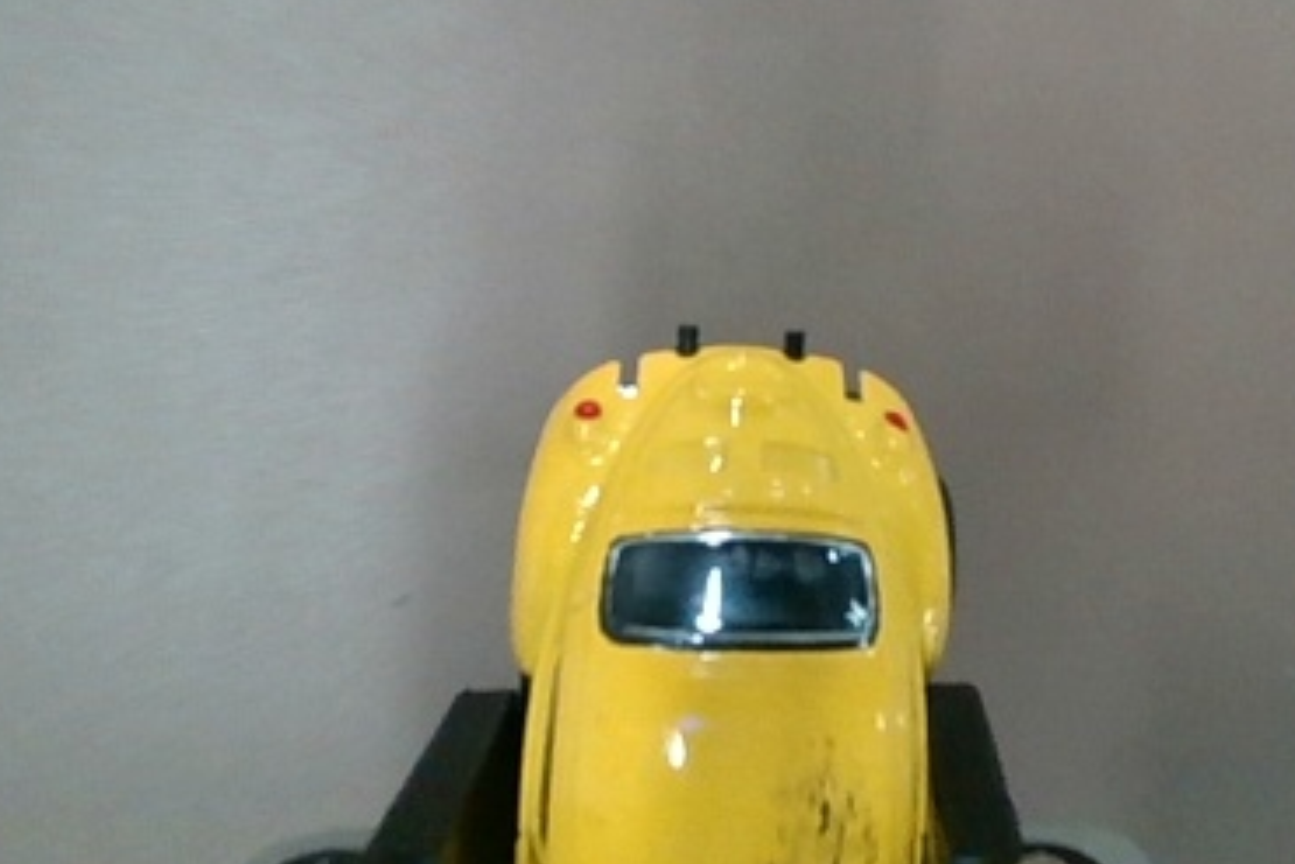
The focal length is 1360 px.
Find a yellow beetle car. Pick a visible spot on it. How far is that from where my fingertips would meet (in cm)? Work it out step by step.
Where the fingertips would meet: at (713, 758), depth: about 16.4 cm
Yellow beetle car: at (736, 526), depth: about 12.8 cm
Forward = object depth - fingertip depth = 12.8 - 16.4 = -3.6 cm
Right of the fingertips: about 0.5 cm
Down from the fingertips: about -3.6 cm
Distance = sqrt(forward^2 + right^2 + down^2) = sqrt((-3.6)^2 + 0.5^2 + (-3.6)^2) = 5.1 cm
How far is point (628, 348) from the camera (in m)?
0.262
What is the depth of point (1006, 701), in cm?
27.6
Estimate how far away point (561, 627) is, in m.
0.133
